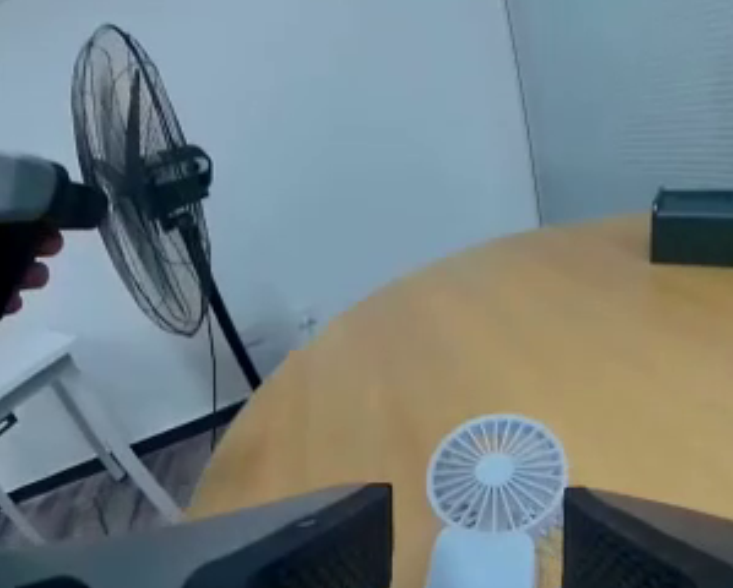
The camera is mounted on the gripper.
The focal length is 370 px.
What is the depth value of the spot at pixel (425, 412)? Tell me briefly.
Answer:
0.30 meters from the camera.
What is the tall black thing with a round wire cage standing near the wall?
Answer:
It is a pedestal fan.
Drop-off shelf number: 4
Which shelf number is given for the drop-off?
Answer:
The drop-off shelf is number 4.
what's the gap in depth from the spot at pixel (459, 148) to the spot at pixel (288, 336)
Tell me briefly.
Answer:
Just about 0.26 meters.
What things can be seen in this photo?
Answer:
There is a black standing fan, a small white fan, a round wooden table, a dark box, a white piece of furniture with legs, part of a person's hand near a grey and black object, and the gripper's jaws.
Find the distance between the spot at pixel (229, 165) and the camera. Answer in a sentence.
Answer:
It's 1.58 meters away.
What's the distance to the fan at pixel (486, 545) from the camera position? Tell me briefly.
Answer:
Approximately 0.15 meters.
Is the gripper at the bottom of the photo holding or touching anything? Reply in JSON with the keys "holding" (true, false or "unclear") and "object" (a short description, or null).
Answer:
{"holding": "unclear", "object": "small white fan between the jaws"}
